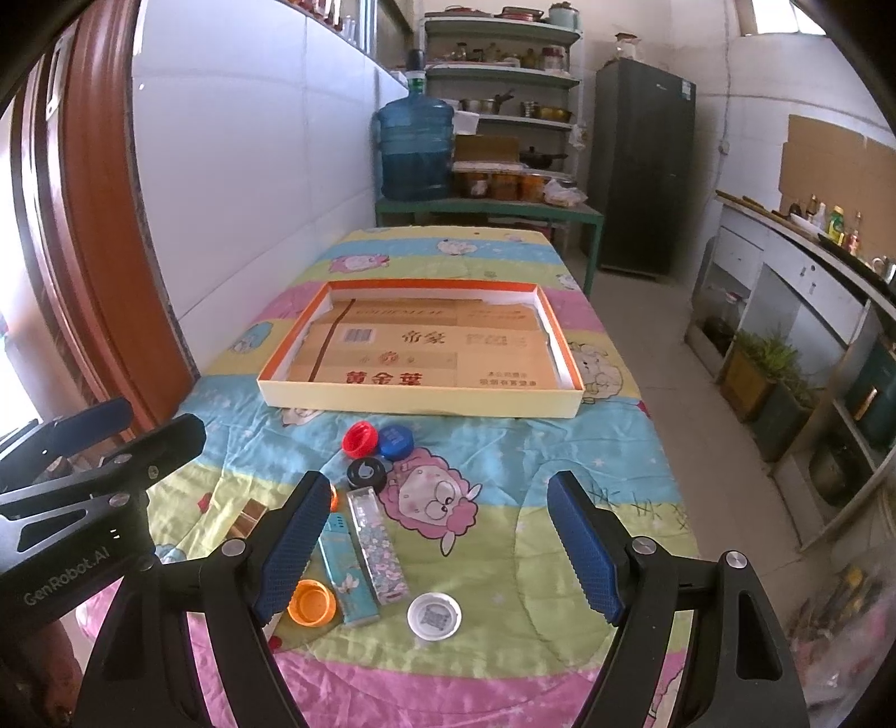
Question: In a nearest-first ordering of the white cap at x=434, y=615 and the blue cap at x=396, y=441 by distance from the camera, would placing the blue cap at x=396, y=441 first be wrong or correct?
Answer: Wrong.

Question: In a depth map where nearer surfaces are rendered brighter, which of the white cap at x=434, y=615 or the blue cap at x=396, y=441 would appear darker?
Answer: The blue cap.

